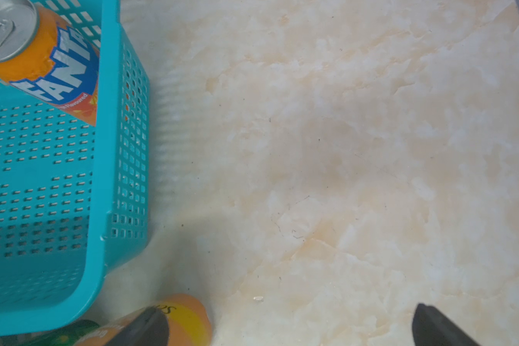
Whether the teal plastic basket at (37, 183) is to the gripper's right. No
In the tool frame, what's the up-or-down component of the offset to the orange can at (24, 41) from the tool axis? Up 77 mm
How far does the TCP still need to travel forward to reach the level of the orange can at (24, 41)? Approx. 141 mm
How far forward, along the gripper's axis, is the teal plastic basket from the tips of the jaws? Approx. 185 mm
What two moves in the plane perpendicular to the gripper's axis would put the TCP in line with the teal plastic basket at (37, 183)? Left 286 mm / down 61 mm
